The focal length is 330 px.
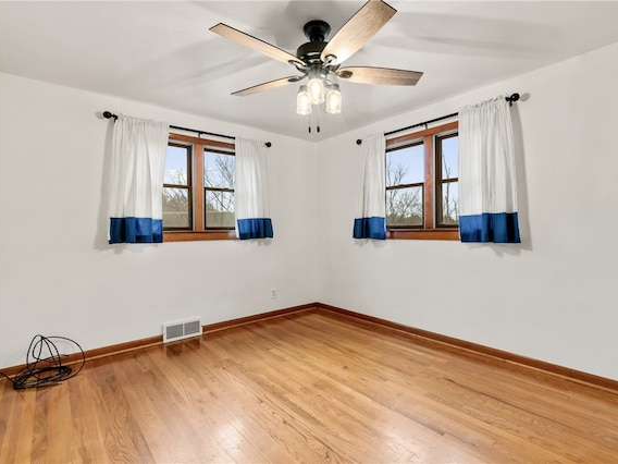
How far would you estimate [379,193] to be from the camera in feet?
12.9

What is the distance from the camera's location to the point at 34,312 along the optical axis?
2.99 m

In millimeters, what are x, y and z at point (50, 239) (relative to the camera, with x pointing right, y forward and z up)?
(-2296, 3065, -63)

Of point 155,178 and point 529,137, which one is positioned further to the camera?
point 155,178

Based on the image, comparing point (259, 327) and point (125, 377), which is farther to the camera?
point (259, 327)

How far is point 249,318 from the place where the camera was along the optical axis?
4323mm

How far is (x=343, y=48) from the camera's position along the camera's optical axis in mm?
1896

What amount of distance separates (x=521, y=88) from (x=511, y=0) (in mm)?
1144

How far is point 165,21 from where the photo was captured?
84.3 inches

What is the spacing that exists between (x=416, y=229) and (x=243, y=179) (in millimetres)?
2157

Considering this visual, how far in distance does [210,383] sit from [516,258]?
2791mm

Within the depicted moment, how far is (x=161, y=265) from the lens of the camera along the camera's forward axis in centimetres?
365

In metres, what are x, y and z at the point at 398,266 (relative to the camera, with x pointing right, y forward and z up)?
(1.06, 3.88, -0.40)

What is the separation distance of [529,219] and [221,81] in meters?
2.95

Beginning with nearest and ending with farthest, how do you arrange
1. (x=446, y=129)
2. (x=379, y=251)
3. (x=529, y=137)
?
(x=529, y=137) < (x=446, y=129) < (x=379, y=251)

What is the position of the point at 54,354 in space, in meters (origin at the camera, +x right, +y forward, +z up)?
(-2.25, 3.05, -1.09)

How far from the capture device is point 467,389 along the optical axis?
7.99ft

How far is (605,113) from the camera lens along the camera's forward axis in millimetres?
2378

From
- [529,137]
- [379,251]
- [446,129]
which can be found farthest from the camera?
[379,251]

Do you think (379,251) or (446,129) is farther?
(379,251)

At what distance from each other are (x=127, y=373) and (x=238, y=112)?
2.79m

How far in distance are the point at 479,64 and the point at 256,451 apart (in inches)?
125

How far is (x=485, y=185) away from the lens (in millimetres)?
2942
